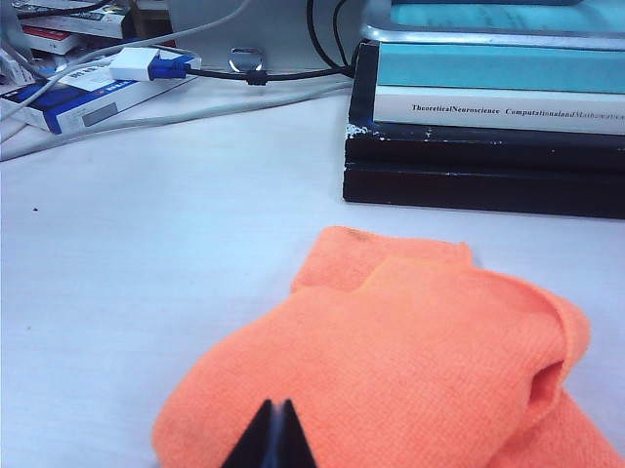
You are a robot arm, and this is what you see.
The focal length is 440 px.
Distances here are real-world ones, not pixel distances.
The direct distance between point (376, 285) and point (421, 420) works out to 0.10 m.
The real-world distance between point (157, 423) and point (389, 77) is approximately 0.26 m.
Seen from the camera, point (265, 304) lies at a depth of 0.25 m.
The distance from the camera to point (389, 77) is 0.32 m.
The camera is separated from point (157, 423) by 0.17 m.
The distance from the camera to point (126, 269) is 0.28 m.
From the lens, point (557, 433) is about 0.18 m away.
